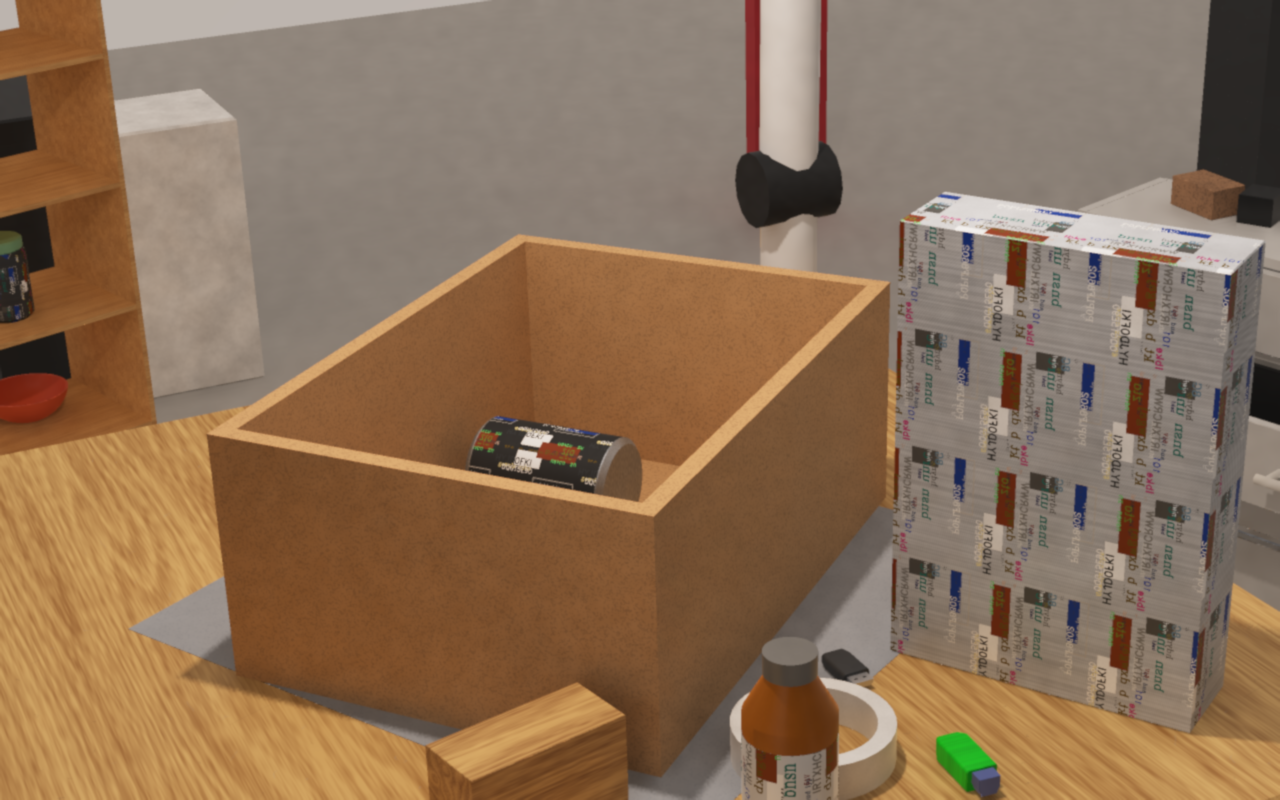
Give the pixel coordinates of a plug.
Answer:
[846,667]

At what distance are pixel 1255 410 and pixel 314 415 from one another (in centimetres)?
133.4

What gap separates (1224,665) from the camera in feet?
4.168

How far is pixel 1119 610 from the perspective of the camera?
48.29 inches

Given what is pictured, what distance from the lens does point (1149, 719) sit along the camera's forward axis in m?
1.242

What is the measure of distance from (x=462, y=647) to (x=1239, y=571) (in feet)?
4.532

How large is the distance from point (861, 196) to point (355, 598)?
308.1 centimetres

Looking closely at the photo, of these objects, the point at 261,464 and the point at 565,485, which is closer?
the point at 261,464

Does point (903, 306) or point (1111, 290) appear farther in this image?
point (903, 306)

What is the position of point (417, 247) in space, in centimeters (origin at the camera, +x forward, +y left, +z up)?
(401.0, 43.2, 29.6)

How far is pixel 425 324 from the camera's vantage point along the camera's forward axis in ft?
4.768

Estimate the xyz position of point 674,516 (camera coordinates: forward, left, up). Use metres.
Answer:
(1.165, -0.019, -0.066)

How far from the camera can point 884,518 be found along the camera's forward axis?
1.503 meters

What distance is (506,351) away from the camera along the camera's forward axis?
1571 millimetres

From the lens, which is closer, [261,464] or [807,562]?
[261,464]

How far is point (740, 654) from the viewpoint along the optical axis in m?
1.297

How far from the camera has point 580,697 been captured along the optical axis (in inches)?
46.14

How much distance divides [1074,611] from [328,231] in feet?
9.972

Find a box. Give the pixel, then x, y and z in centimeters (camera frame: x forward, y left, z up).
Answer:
(1071,450), at (120.6, -25.2, -2.9)
